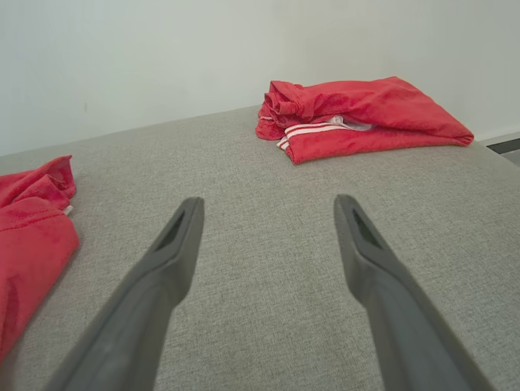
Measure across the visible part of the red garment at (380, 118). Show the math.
True size ≈ 22.0 cm
Endpoints: (258, 123), (452, 116)
Size in pixels = √((452 − 258)² + (123 − 116)²) = 194 px
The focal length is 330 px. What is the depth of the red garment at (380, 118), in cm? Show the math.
Distance = focal length × true size ÷ size in pixels = 330 × 22.0 ÷ 194 = 37.4 cm
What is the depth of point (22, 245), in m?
0.210
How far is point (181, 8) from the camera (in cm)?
55.8
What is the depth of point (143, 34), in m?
0.564
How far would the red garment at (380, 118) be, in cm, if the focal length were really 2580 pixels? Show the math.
Distance = focal length × true size ÷ size in pixels = 2580 × 22.0 ÷ 194 = 292.6 cm
